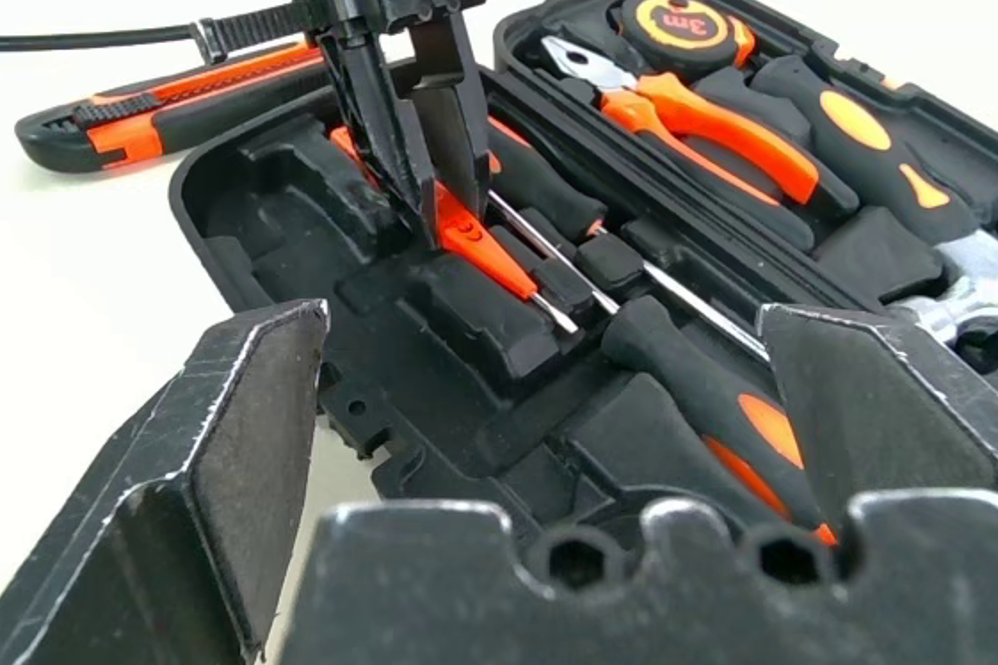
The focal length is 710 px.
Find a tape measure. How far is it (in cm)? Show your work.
Location: (678, 22)
Opposite edges: (623, 3), (730, 63)
Apparent size = sqrt((730 - 623)^2 + (63 - 3)^2) = 123 px
Real size: about 6.0 cm
Distance from the camera = focal length * real size / apparent size = 710 * 6.0 / 123 = 34.6 cm
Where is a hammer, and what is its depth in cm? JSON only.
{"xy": [986, 280], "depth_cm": 24.6}
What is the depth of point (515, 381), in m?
0.21
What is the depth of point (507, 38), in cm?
31.4
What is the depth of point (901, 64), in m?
0.34
